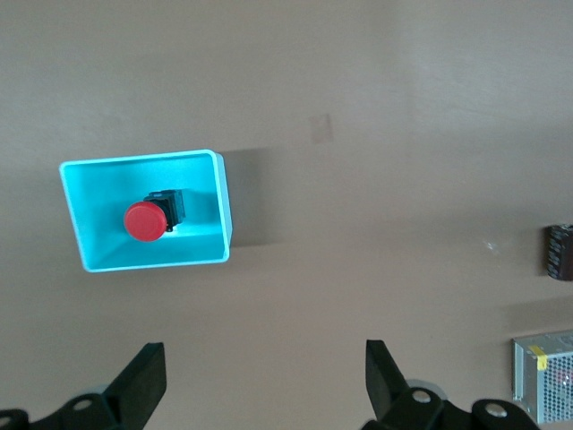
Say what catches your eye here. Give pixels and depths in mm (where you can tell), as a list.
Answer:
- cyan box (144, 160)
- red button (144, 221): 319 mm

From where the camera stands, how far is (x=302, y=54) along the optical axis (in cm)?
35.7

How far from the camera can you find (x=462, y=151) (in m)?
0.383

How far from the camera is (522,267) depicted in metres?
0.418

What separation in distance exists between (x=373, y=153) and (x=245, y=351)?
0.954ft

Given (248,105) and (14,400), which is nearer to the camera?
(248,105)

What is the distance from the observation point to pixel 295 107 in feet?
1.213

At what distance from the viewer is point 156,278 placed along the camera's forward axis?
418 mm

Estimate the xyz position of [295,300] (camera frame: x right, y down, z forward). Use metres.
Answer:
(0.007, 0.100, 0.426)

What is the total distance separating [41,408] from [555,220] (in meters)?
0.694

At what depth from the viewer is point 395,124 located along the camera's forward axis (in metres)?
0.375

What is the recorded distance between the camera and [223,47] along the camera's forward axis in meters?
0.354

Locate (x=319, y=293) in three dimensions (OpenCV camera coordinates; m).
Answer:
(0.036, 0.091, 0.424)

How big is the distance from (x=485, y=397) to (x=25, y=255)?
0.615 meters

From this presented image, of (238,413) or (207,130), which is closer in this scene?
(207,130)

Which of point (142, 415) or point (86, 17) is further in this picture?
point (86, 17)

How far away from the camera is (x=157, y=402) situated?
14.2 cm

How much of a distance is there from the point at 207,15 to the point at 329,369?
43.6cm
